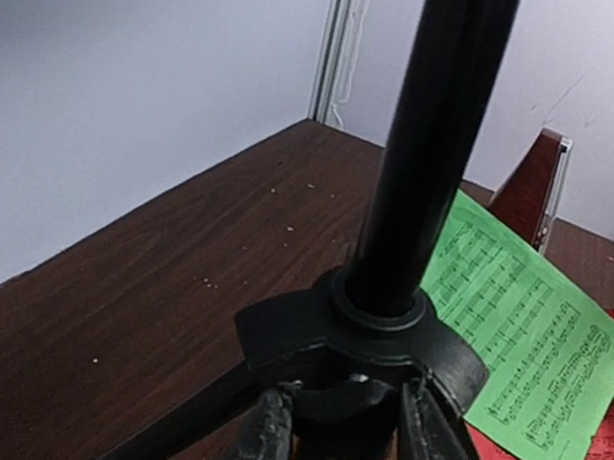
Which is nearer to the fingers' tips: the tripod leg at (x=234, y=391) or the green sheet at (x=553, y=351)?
tripod leg

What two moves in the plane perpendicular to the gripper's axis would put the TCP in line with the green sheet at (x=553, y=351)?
right 21.4 cm / down 24.8 cm

